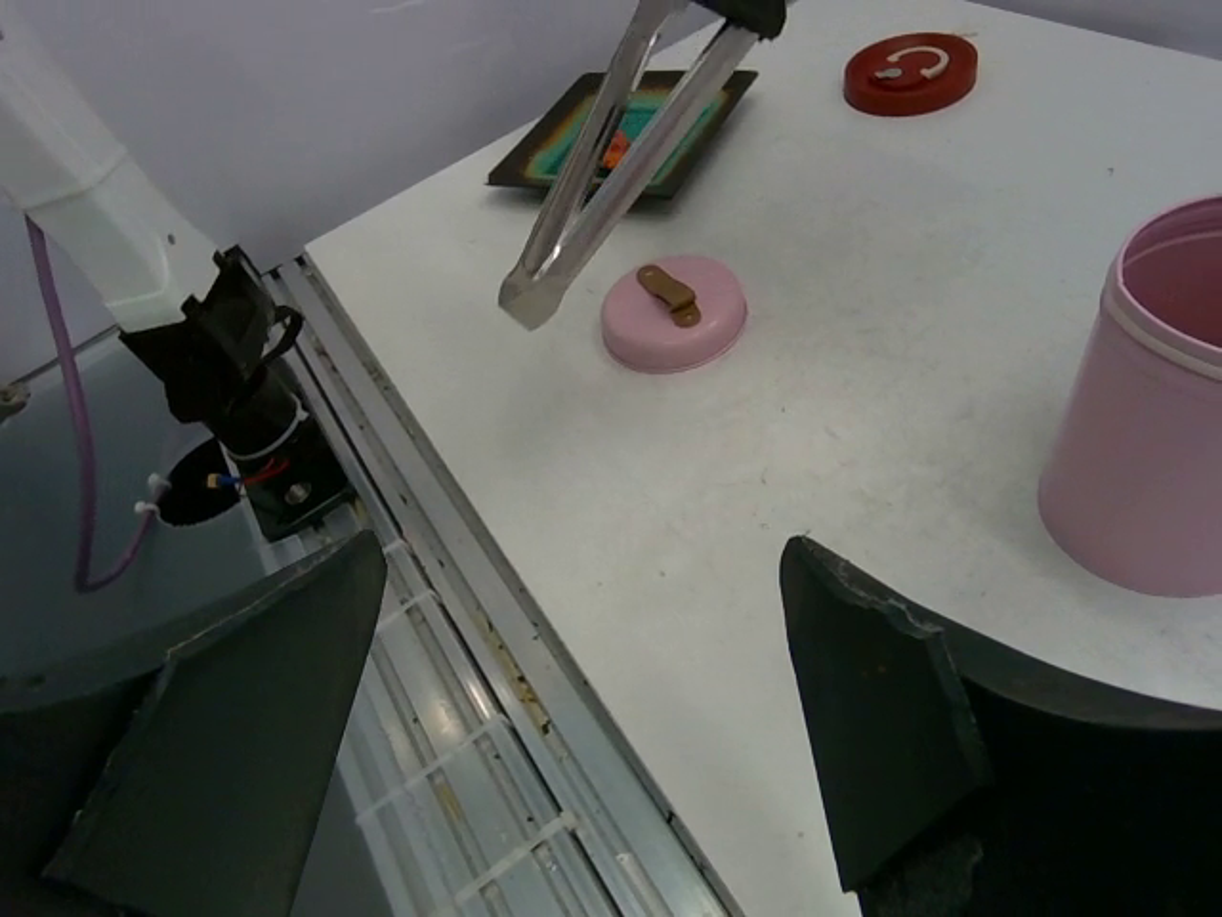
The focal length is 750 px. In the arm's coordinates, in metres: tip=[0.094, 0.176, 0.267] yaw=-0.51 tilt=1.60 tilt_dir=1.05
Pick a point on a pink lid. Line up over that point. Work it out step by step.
Pink lid: at (642, 335)
Going straight down, the gripper lands at: (728, 863)
Error right in the picture ≈ -0.023 m
Error up in the picture ≈ 0.336 m
Picture right, in the arm's axes = (cos(yaw), sin(yaw)) = (cos(-0.51), sin(-0.51)) = (0.873, -0.488)
Picture up, in the arm's axes = (-sin(yaw), cos(yaw)) = (0.488, 0.873)
Move = error right * picture right + error up * picture up = -0.023 * (0.873, -0.488) + 0.336 * (0.488, 0.873) = (0.144, 0.305) m
Goal = tip + move = (0.094, 0.176) + (0.144, 0.305) = (0.238, 0.481) m
Length of the move = sqrt(0.144^2 + 0.305^2) = 0.337 m
Lined up already (within 0.02 m)? 0.337 >= 0.02, so no
